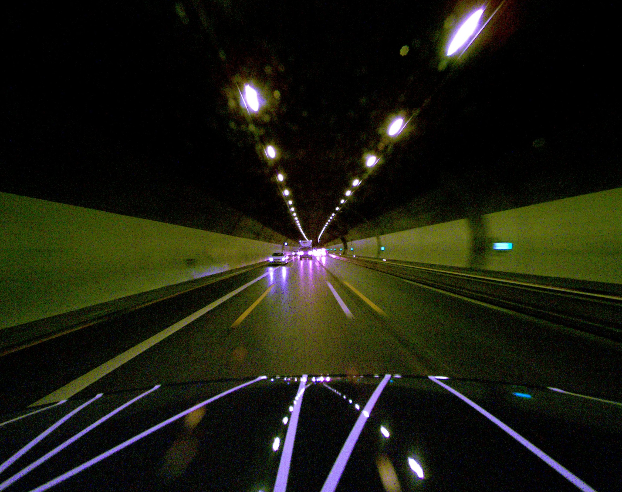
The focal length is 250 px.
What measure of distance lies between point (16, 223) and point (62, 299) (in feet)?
7.19

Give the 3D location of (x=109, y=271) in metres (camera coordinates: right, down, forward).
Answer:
(-6.94, 0.89, 8.31)

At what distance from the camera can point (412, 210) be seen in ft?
68.1

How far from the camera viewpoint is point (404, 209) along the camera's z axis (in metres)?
22.0

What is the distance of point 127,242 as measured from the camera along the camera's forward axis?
9186 mm

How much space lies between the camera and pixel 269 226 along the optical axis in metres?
33.7

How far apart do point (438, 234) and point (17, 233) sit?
69.2 ft

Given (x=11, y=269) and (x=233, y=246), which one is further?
(x=233, y=246)

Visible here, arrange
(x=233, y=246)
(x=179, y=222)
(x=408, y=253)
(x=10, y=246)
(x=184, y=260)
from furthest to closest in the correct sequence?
1. (x=408, y=253)
2. (x=233, y=246)
3. (x=184, y=260)
4. (x=179, y=222)
5. (x=10, y=246)

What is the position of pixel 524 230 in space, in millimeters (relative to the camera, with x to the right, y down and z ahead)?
(9747, -676, 11465)

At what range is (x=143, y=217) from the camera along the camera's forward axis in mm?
9740

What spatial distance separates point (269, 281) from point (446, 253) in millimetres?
12866

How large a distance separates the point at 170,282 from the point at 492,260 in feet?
54.5

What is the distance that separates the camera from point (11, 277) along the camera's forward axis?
5.52m

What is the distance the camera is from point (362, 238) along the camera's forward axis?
4368cm

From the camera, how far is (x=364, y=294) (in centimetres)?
891

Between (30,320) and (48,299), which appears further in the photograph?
(48,299)

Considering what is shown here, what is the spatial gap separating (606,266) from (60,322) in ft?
53.7

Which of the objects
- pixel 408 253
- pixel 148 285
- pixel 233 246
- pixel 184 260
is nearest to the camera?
pixel 148 285

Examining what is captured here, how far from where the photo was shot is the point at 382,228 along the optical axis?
31084 mm

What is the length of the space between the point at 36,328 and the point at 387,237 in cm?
2980

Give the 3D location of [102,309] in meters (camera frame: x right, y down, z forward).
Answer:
(-6.39, 1.95, 7.35)
